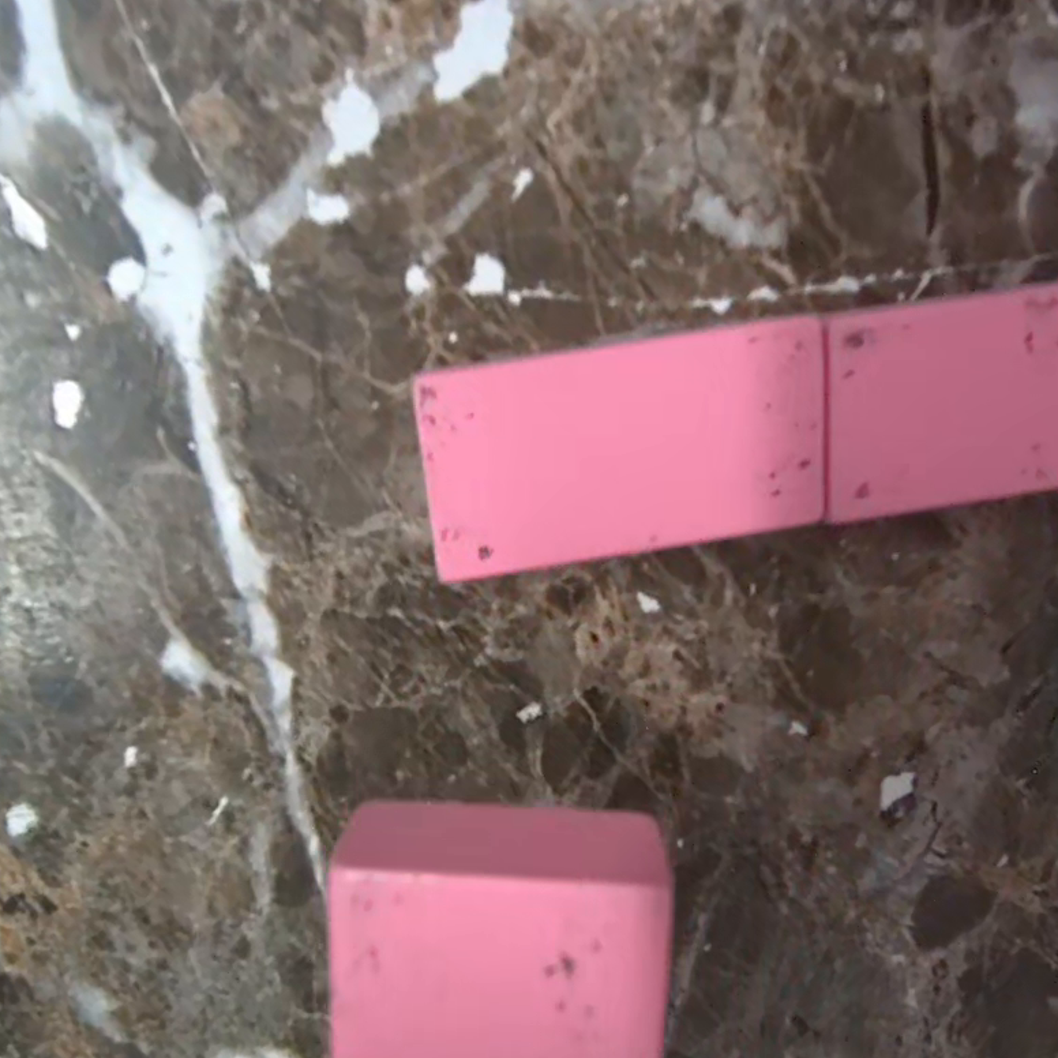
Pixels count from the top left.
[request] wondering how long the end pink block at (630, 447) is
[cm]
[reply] Estimated 6.0 cm.
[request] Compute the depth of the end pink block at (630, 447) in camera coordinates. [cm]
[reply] Close to 13.6 cm.
